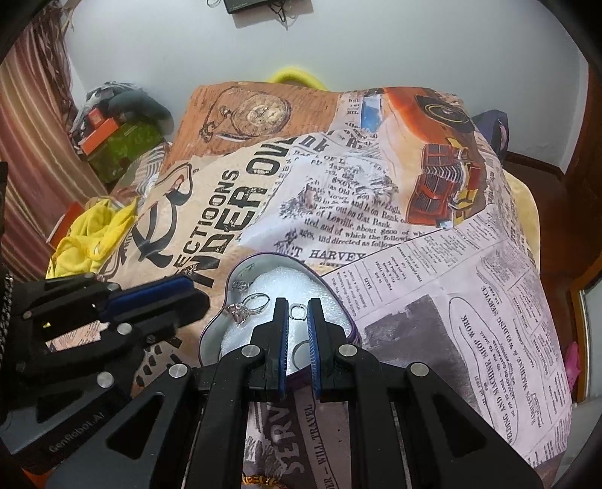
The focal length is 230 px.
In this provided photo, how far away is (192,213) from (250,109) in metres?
0.329

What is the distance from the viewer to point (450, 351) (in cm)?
11.7

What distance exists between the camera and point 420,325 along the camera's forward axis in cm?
13.6

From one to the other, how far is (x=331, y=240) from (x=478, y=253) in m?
0.139

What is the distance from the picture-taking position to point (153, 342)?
8.6 cm

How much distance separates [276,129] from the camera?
0.427 m

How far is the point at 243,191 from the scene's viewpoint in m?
0.253

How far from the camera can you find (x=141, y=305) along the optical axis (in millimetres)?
100

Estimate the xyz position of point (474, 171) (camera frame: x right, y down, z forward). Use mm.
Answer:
(254, -108, 239)

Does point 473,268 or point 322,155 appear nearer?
point 473,268

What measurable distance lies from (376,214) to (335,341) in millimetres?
161

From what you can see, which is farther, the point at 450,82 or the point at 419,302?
the point at 450,82

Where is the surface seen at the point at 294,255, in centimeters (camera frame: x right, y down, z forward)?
(0.1, 0.6, 20.7)

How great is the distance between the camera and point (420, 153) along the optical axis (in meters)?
0.316

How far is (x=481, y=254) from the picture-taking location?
156mm

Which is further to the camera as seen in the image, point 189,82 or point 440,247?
point 189,82

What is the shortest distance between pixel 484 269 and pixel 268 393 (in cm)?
18.8

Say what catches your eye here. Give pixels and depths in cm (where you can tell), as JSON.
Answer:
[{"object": "pink stone", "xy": [237, 314], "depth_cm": 15.4}, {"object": "small plain ring", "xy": [298, 311]}]
